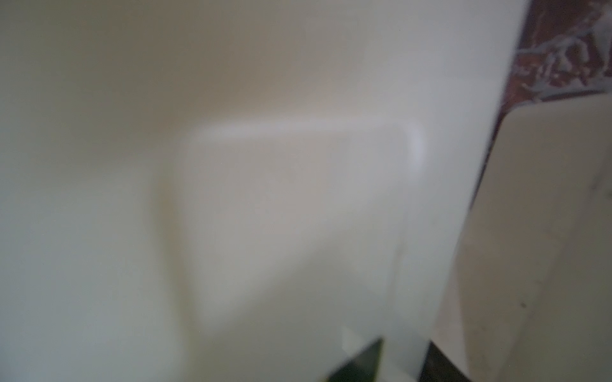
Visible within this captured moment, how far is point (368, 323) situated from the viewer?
0.158 ft

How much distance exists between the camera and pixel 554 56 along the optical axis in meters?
0.087

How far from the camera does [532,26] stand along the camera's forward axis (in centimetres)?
8.7

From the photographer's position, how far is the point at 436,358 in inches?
2.42

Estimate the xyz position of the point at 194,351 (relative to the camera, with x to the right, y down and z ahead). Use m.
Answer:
(-0.015, 0.022, 0.031)

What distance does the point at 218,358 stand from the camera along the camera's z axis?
35mm

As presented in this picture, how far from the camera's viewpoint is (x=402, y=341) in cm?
5.8

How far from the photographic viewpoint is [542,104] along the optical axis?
9.1cm

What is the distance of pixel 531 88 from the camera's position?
0.091 m

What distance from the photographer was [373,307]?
0.047 m
